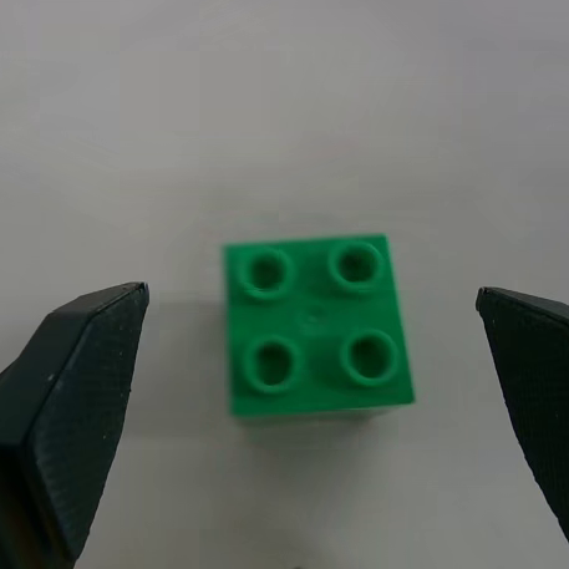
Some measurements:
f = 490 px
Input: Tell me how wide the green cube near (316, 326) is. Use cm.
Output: Approx. 3.5 cm
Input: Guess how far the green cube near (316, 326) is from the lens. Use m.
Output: Approx. 0.099 m
